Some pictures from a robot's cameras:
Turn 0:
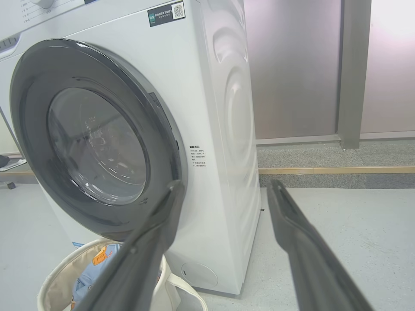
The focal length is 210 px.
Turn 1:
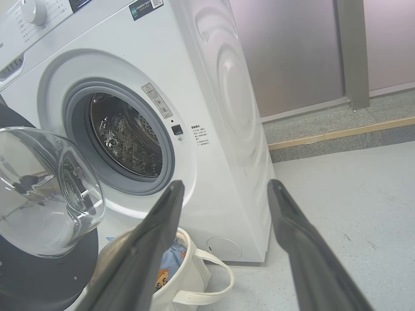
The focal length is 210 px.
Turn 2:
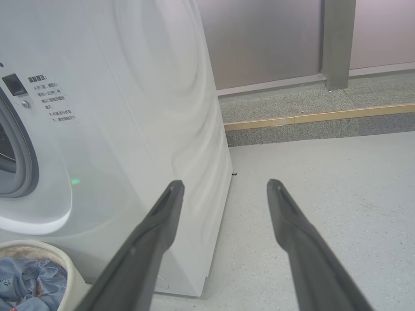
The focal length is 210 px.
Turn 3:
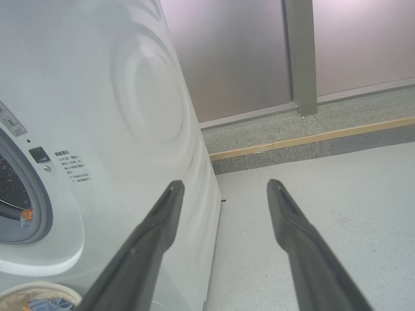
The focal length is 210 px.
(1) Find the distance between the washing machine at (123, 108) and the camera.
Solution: 13.4 in
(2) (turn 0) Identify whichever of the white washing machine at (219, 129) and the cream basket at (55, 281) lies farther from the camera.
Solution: the cream basket
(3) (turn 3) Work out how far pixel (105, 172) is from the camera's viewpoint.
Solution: 11.4 in
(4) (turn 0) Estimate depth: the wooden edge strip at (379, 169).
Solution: 35.2 in
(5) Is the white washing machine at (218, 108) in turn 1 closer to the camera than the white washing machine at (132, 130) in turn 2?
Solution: no
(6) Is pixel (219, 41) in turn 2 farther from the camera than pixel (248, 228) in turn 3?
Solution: yes
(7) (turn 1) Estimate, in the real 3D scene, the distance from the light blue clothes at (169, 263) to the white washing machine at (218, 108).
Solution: 15.6 in
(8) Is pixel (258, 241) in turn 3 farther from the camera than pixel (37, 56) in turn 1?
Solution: yes
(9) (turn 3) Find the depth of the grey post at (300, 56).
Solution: 36.8 in
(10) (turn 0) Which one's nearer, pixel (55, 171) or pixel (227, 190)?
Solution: pixel (227, 190)
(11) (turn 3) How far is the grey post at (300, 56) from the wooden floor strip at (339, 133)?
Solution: 15.5 in
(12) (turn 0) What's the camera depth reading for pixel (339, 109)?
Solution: 47.3 in
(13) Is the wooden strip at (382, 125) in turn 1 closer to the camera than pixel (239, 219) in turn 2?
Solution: no
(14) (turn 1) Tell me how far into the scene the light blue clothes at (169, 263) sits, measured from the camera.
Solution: 21.0 in
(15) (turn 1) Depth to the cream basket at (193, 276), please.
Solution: 20.9 in
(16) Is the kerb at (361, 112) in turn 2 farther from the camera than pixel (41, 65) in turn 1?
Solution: yes
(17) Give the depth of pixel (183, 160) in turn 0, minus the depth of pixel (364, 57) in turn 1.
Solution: -20.9 in
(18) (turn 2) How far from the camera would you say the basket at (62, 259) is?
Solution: 15.0 in
